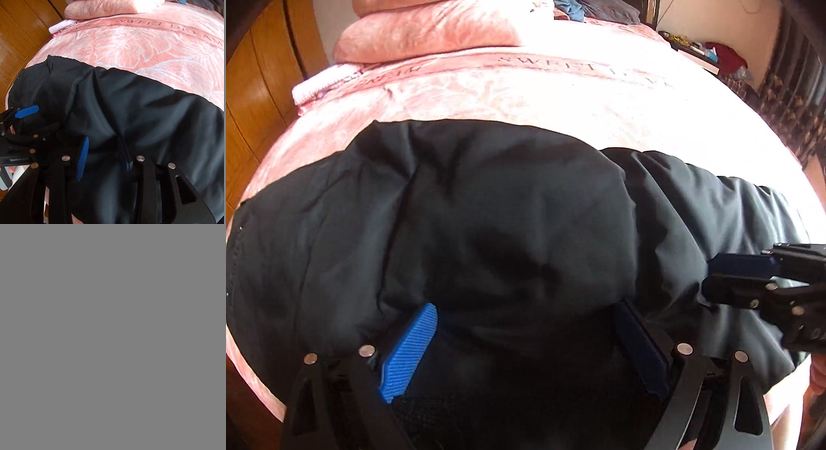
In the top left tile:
distance between pixel (168, 68) and the pink bedspread at (154, 48) (centimetres): 7
pixel (61, 119) / pixel (168, 145) distance (centimetres): 15
the pink bedspread at (154, 48) z distance from camera (centimetres): 19
viewer distance to pixel (168, 145) (centimetres): 10
